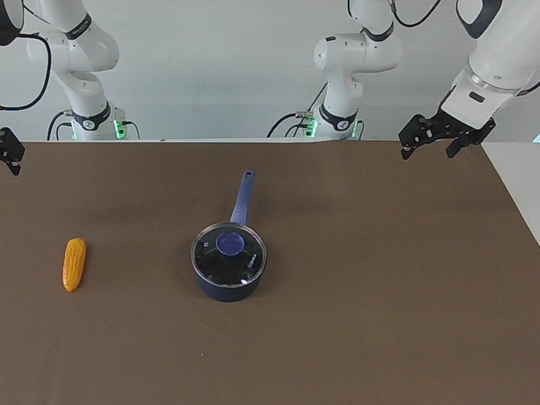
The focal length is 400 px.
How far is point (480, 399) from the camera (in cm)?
82.1
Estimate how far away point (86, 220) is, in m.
1.06
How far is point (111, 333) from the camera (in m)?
0.88
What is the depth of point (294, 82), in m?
1.83
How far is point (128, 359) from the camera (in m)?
0.85
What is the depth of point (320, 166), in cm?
119.7
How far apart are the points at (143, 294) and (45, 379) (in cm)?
26.5
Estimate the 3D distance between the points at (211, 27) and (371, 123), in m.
0.97
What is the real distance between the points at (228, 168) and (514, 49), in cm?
75.5
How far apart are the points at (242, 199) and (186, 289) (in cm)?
25.9
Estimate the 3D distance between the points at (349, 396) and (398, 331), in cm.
19.4
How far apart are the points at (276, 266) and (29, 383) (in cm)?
60.1
